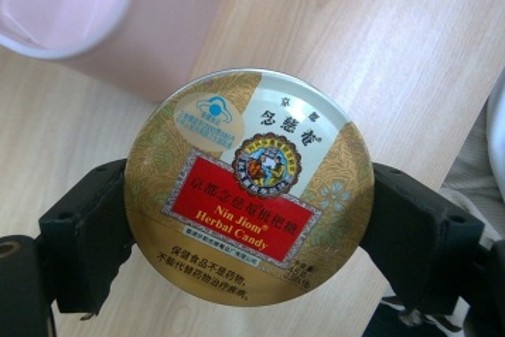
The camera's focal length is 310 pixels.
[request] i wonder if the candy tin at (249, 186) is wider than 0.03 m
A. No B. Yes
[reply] B.
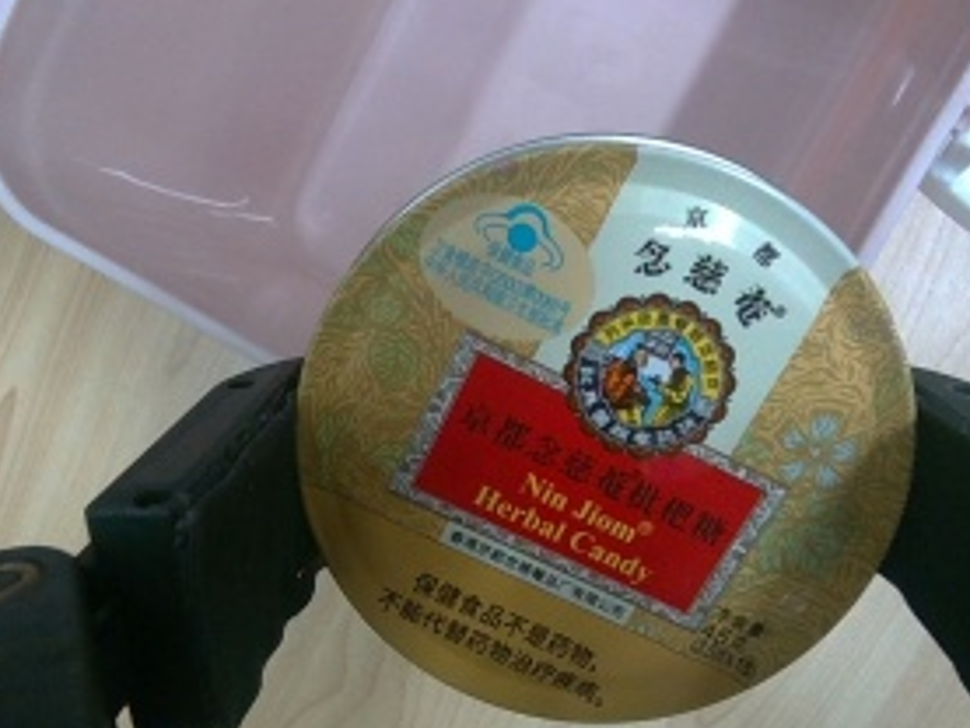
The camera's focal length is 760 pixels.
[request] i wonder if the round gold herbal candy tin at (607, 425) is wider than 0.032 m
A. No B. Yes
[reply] B.
